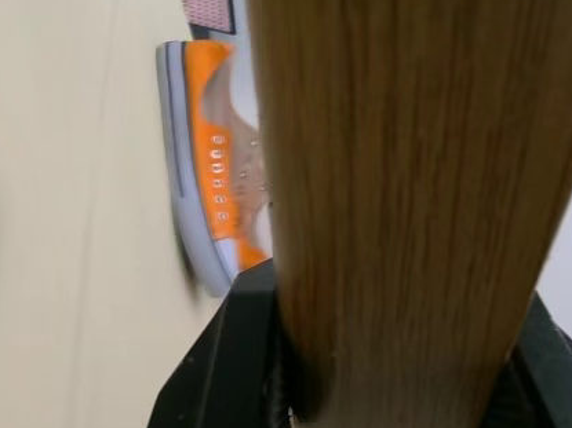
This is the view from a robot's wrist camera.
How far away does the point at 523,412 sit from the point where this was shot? 5.9 cm
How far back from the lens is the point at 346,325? 6.2 cm
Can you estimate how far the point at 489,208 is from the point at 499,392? 2.7 cm
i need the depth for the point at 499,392 6.5 cm
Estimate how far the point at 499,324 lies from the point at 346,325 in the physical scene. 1.7 cm
